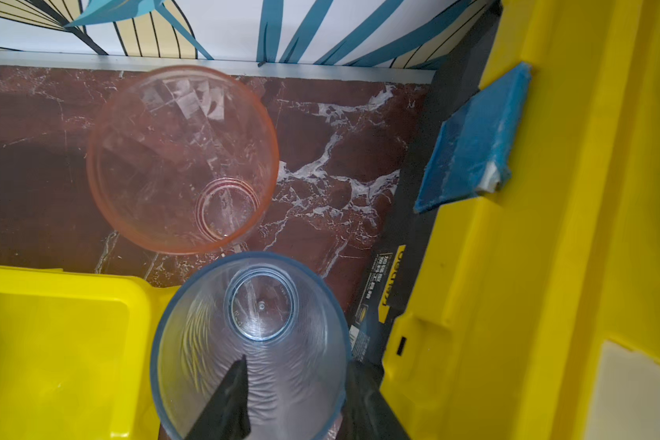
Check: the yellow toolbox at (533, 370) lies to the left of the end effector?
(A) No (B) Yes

(A) No

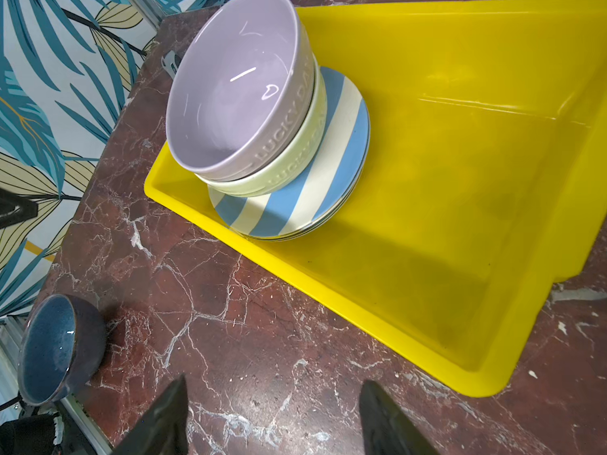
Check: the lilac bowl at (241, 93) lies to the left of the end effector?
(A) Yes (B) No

(A) Yes

